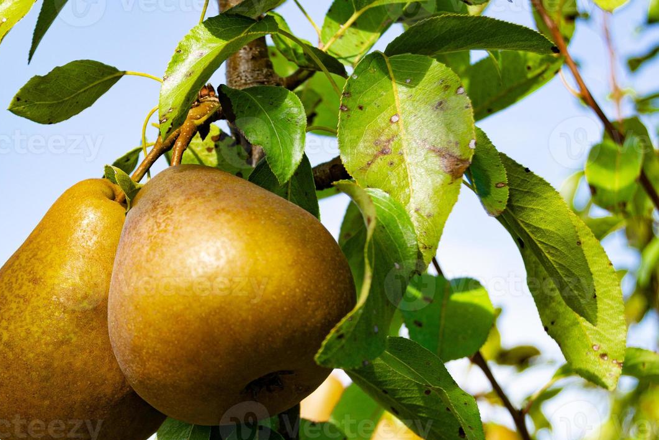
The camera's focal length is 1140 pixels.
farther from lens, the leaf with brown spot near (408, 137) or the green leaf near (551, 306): green leaf
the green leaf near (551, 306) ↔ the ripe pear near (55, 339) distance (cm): 18.1
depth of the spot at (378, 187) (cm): 35.0
